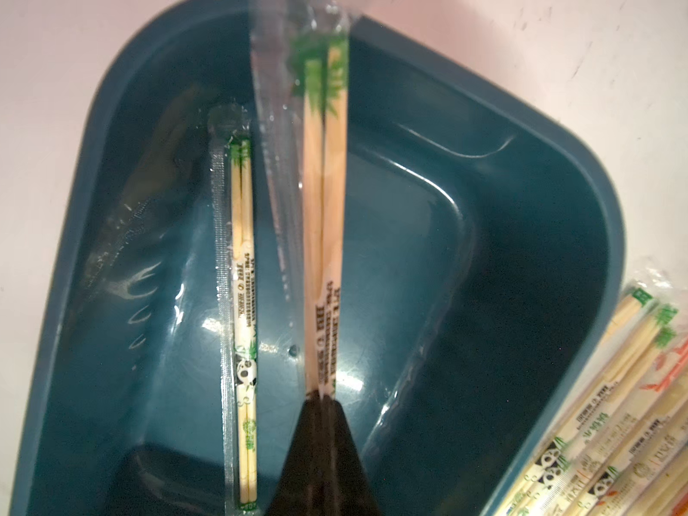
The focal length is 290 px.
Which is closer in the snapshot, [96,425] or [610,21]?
[96,425]

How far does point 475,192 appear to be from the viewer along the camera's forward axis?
5.64 inches

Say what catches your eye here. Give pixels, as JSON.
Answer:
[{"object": "paired disposable chopsticks", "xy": [324, 201]}, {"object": "storage box", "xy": [529, 232]}]

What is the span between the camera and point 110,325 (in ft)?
0.333

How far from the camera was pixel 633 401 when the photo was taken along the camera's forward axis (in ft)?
0.652

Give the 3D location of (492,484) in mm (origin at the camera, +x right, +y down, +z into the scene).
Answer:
(56, 81, 118)

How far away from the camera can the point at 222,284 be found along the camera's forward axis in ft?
0.472

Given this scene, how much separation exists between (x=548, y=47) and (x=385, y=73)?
0.354 ft

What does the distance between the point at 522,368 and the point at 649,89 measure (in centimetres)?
14.4

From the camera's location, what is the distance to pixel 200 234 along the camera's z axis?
0.136 meters

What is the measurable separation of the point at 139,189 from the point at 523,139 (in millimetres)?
121

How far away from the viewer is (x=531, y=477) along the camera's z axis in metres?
0.205

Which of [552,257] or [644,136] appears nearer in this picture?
[552,257]

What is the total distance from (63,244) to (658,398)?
0.312 metres

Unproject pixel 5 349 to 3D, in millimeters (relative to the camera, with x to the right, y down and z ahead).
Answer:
(-178, 45, 134)

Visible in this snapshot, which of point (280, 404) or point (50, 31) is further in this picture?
point (280, 404)

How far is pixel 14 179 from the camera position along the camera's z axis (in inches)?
4.61

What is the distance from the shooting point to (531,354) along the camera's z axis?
11.7 centimetres
